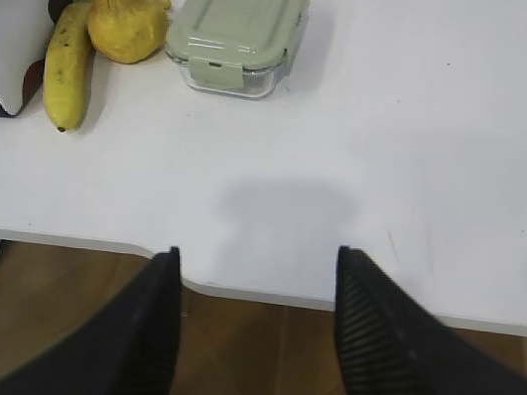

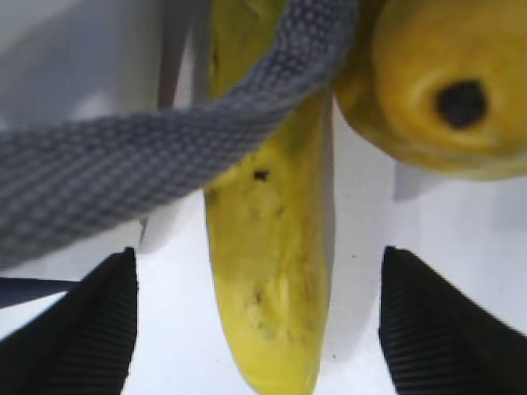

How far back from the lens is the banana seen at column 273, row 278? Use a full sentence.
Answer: From the viewpoint of this photo, the banana seen at column 273, row 278 is 12.0 centimeters away.
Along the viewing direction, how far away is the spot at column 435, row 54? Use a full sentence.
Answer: From the viewpoint of this photo, the spot at column 435, row 54 is 7.0 centimeters away.
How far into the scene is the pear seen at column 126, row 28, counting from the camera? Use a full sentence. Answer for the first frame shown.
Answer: The distance between the lens and the pear seen at column 126, row 28 is 43.1 centimeters.
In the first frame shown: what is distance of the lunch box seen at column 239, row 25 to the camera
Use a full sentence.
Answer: From the look of it, the lunch box seen at column 239, row 25 is 40.4 centimeters from the camera.
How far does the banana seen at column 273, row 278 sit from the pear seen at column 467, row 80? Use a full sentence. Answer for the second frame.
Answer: Measured in 3D, the distance from the pear seen at column 467, row 80 to the banana seen at column 273, row 278 is 6.8 centimeters.
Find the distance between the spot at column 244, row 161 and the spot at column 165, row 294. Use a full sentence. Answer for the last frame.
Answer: The spot at column 244, row 161 and the spot at column 165, row 294 sit about 10.0 centimeters from each other.
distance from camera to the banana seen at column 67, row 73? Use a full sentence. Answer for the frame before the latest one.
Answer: The depth at the banana seen at column 67, row 73 is 41.5 centimeters.
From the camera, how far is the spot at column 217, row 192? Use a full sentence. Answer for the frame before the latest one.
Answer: Measured from the camera, the spot at column 217, row 192 is 38.4 centimeters away.
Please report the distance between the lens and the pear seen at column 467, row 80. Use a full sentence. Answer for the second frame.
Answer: In camera coordinates, the pear seen at column 467, row 80 has a depth of 6.9 centimeters.
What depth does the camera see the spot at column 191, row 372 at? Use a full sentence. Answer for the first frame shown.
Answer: The camera's distance to the spot at column 191, row 372 comes out to 113.4 centimeters.
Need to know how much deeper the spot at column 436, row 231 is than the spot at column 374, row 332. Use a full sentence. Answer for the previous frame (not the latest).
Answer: Seen from the camera, the spot at column 436, row 231 lies further off than the spot at column 374, row 332 by about 27.0 centimeters.
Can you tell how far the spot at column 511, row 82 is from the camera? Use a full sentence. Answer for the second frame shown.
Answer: The camera's distance to the spot at column 511, row 82 comes out to 6.7 centimeters.
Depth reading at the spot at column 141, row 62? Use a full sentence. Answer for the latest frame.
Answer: From the lens, the spot at column 141, row 62 is about 15.8 centimeters away.
